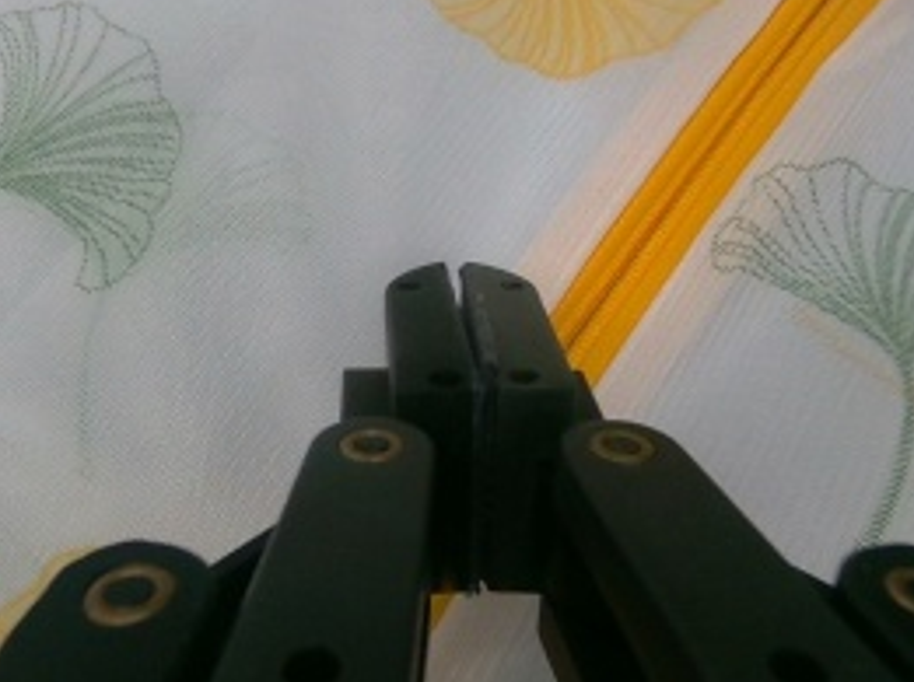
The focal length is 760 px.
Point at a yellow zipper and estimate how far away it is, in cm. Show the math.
Location: (663, 236)
Edge pixels: (699, 112), (755, 153)
Apparent span = sqrt((755 - 699)^2 + (153 - 112)^2) = 69 px
Physical span ≈ 1.1 cm
Distance from the camera = focal length * physical span / apparent span = 760 * 1.1 / 69 = 12.1 cm
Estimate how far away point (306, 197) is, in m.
0.12
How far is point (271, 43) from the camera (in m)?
0.13
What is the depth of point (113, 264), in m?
0.12
